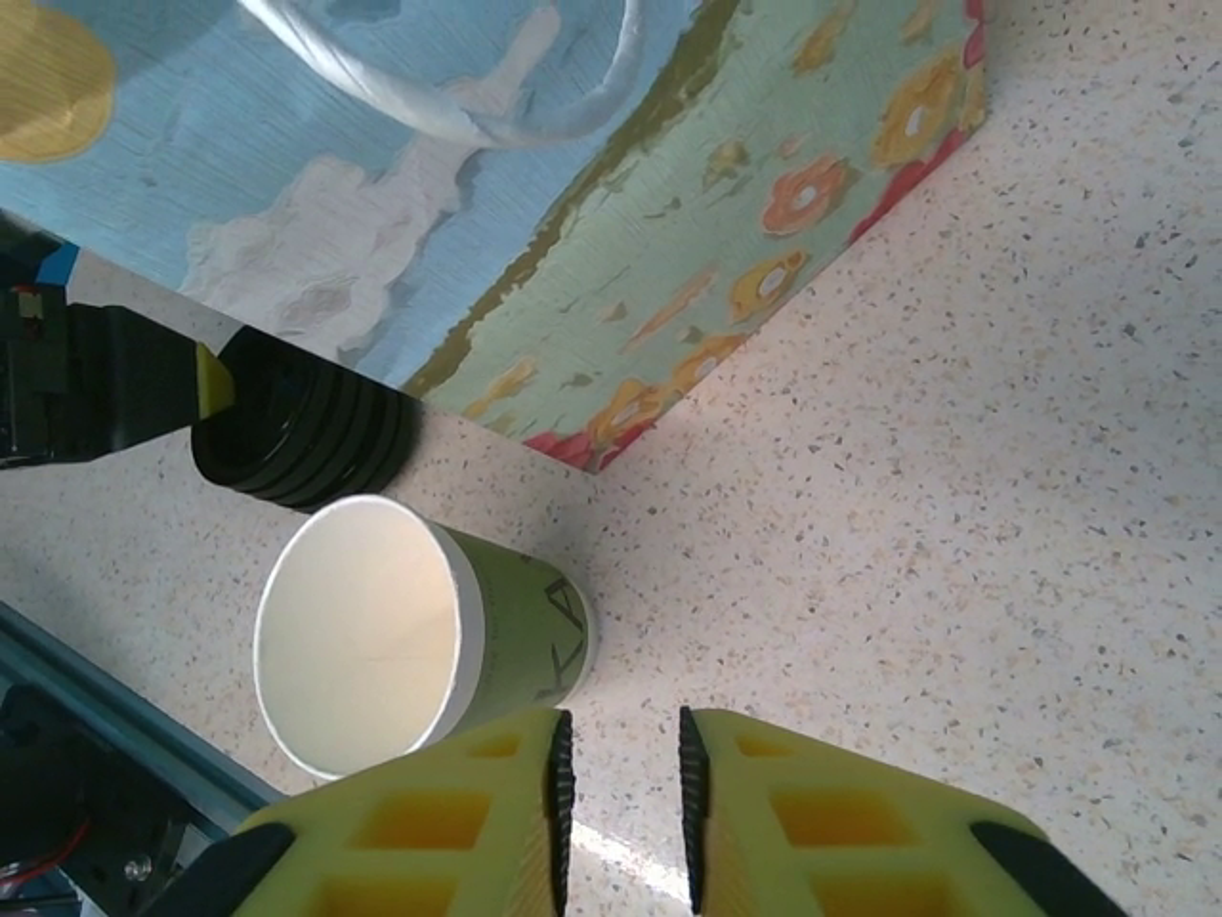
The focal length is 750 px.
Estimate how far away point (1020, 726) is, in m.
0.239
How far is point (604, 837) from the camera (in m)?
0.296
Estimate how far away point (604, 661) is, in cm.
31.2
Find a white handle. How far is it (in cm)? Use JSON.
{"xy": [422, 106], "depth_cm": 8.8}
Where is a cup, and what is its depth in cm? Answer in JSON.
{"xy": [405, 631], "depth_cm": 30.3}
